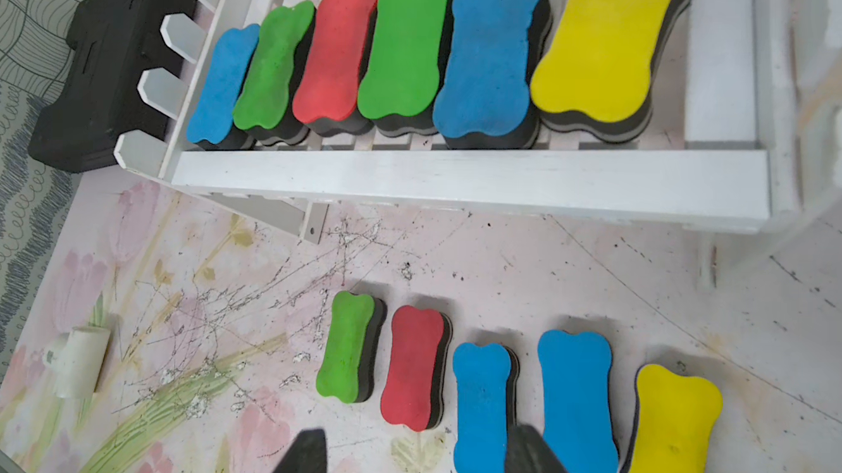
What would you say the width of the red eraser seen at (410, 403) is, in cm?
3.7 centimeters
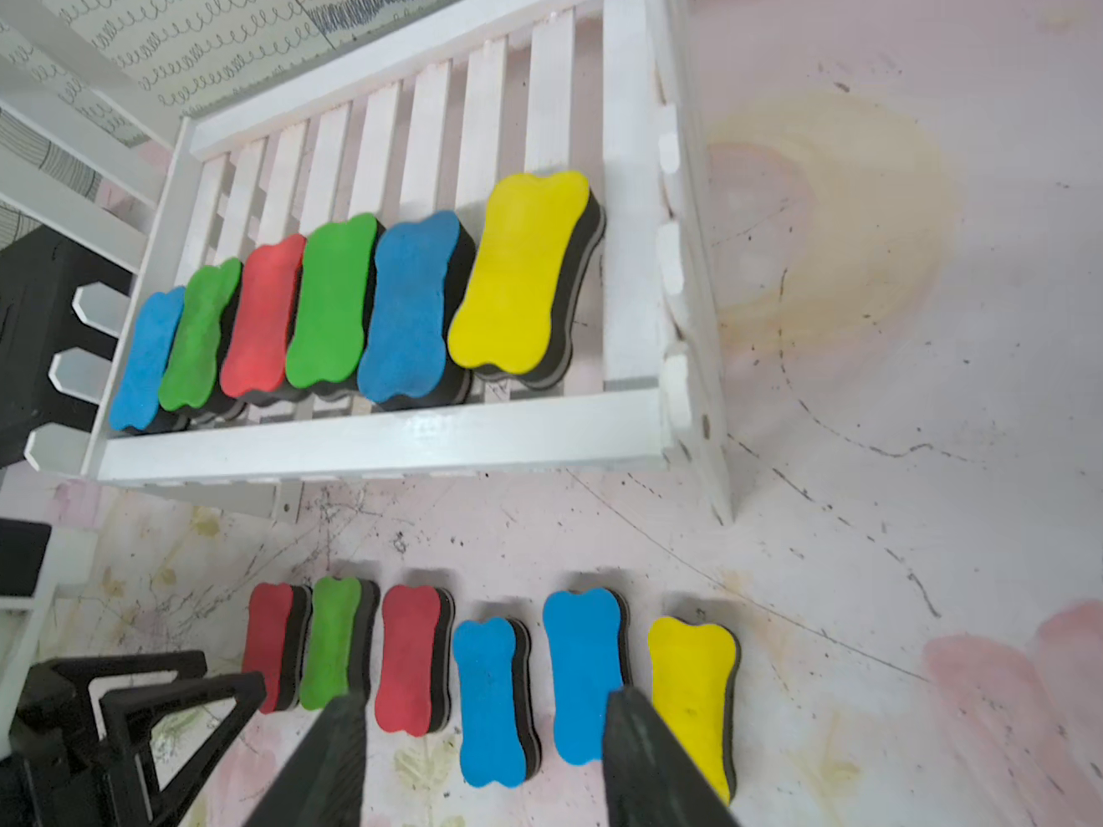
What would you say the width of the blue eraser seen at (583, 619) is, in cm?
3.4 centimeters
